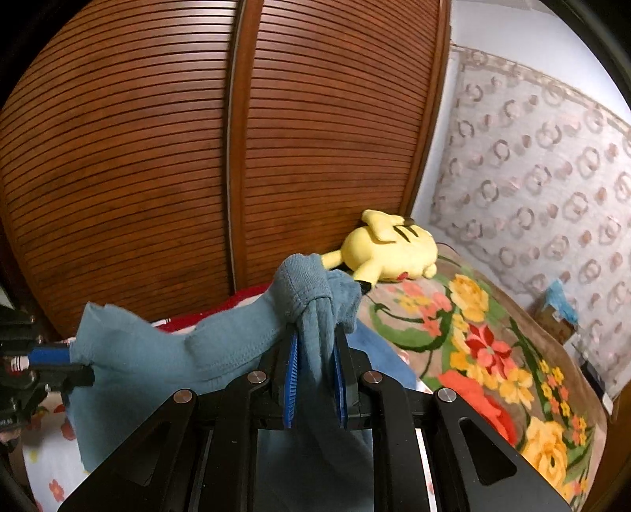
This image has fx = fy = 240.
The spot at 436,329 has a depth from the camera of 65.1 centimeters.
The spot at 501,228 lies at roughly 132.3 centimeters from the camera.
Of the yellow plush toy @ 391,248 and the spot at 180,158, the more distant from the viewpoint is the yellow plush toy @ 391,248.
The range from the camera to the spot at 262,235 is 68.9 centimeters.
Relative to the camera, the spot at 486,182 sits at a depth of 132.9 centimeters.
